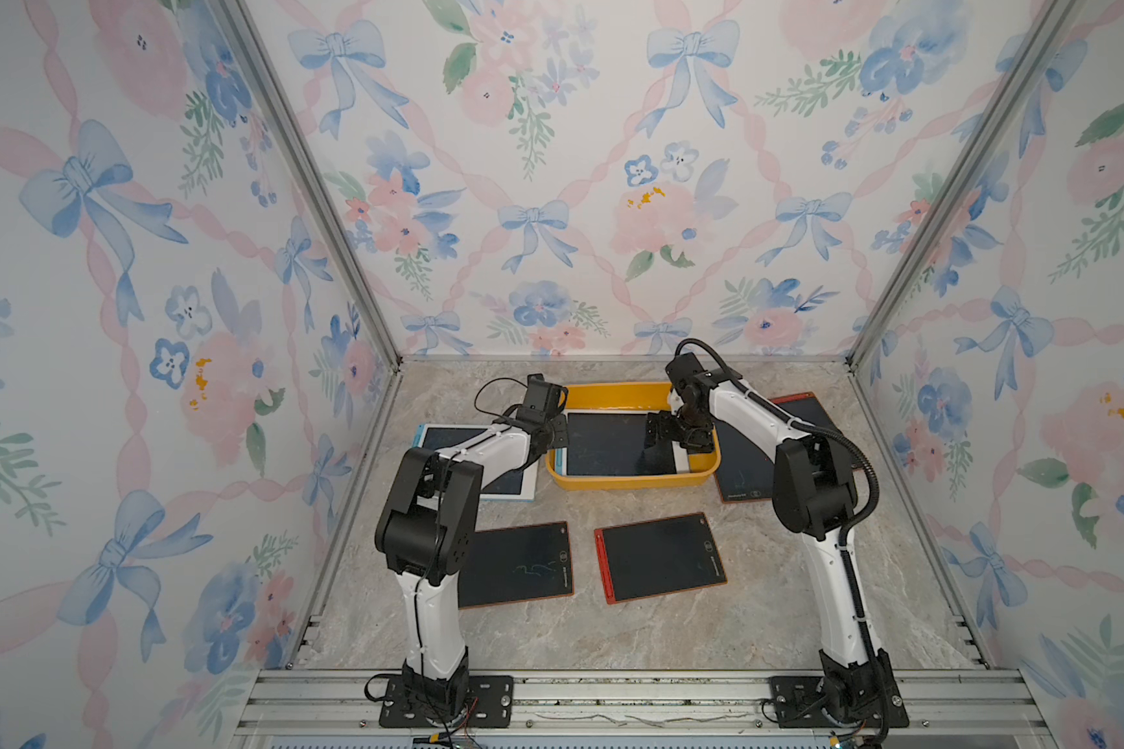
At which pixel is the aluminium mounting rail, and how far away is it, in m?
(550, 705), 0.768 m
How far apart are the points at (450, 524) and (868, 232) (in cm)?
99.5
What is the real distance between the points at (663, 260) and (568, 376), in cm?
35.5
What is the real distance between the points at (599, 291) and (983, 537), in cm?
87.9
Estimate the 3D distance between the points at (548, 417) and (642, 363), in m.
0.462
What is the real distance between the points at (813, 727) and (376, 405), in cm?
110.5
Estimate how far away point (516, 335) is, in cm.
121.4
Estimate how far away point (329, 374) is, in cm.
99.1
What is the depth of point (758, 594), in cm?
86.6
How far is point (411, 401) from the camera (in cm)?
114.6
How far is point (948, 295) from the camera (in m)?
0.961
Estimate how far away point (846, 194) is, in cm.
94.0
